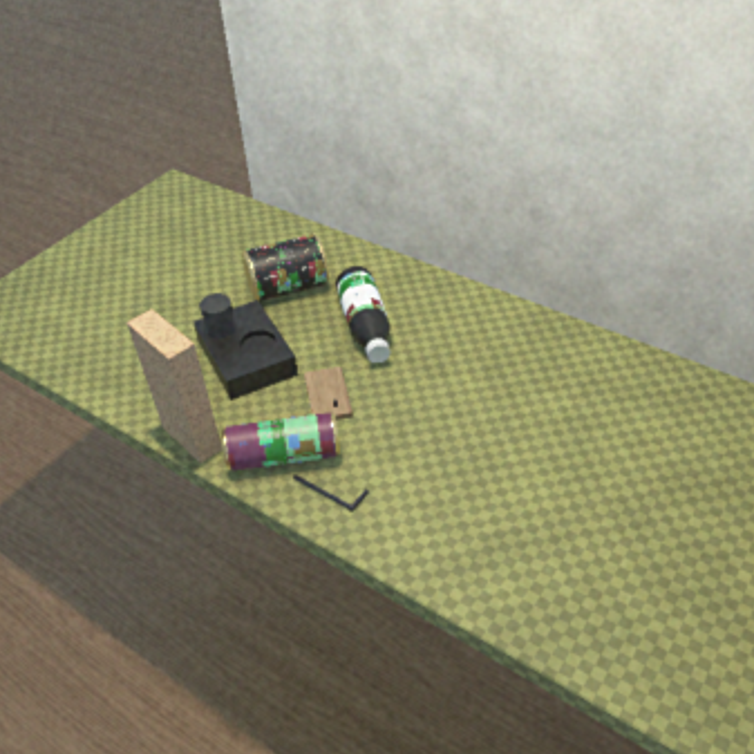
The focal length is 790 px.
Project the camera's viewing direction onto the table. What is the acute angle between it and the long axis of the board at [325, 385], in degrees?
10°

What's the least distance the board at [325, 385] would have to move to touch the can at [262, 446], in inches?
0.9 in

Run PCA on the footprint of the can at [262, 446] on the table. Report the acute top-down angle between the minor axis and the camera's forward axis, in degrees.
9°

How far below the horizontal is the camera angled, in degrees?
44°

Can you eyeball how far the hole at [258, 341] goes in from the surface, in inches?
0.3 in

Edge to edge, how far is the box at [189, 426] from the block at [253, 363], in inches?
2.3 in

